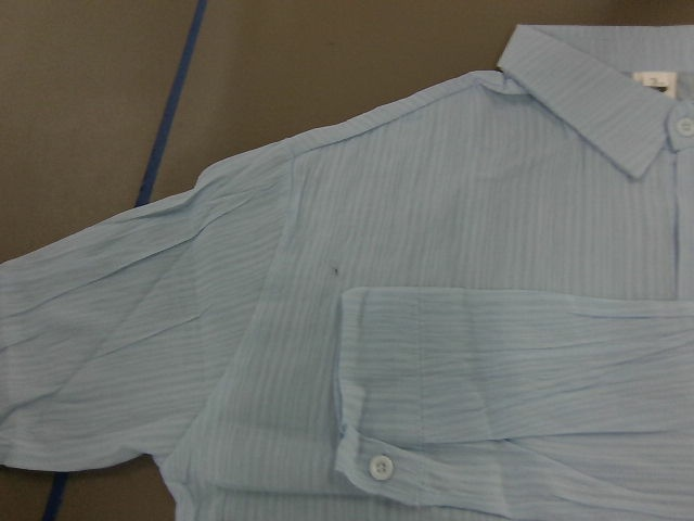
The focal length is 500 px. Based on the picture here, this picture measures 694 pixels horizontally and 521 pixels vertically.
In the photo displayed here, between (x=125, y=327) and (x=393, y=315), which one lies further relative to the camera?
(x=125, y=327)

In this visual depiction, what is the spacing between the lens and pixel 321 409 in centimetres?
28.5

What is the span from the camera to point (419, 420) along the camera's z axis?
0.273 m

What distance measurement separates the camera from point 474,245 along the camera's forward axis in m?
0.307

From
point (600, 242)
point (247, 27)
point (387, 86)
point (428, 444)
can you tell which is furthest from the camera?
point (247, 27)

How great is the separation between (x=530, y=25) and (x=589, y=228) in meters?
0.159

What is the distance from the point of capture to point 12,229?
37.3cm

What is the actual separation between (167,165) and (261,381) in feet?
0.587

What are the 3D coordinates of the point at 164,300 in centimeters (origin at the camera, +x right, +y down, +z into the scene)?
(-12.1, 2.7, 33.0)

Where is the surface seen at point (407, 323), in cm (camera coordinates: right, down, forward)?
(3.5, 3.8, 29.5)

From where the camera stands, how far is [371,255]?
315 mm

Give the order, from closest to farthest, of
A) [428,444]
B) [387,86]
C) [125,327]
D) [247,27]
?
[428,444] → [125,327] → [387,86] → [247,27]

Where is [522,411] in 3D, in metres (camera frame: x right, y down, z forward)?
(0.093, 0.081, 0.267)

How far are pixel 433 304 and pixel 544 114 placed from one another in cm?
15.0

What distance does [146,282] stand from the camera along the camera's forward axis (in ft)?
1.104

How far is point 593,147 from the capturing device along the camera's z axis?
0.316 meters

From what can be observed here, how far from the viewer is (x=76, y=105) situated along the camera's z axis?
0.406 m

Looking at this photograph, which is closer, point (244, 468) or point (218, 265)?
point (244, 468)

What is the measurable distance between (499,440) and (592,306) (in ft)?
0.300

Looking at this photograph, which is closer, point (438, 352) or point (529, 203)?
point (438, 352)

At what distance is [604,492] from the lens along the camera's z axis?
246mm

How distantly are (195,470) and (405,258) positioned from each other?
0.567ft

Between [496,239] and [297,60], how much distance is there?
0.205m
